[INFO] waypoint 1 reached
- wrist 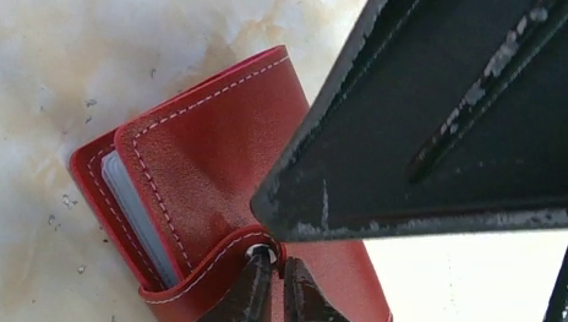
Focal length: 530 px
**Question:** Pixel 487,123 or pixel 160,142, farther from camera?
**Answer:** pixel 160,142

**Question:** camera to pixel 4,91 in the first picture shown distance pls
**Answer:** approximately 5.3 inches

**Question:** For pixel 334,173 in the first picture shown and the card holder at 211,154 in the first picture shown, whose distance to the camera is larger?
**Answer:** the card holder at 211,154 in the first picture shown

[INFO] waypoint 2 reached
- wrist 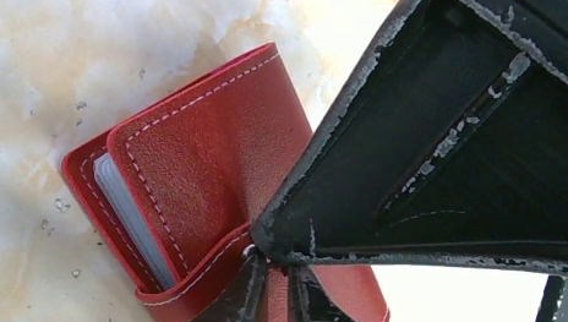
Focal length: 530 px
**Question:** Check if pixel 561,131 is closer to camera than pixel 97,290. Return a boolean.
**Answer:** true

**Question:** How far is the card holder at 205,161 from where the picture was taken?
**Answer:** approximately 5.5 inches

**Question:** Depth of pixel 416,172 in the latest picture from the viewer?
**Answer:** approximately 4.5 inches

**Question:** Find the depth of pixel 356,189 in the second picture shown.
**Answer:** approximately 4.8 inches

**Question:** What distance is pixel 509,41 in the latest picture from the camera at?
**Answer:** approximately 3.9 inches

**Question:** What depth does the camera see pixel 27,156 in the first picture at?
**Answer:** approximately 5.4 inches

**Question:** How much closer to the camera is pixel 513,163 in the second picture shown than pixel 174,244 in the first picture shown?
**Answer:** 1.0 inches

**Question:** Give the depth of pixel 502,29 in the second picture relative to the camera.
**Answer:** approximately 3.6 inches

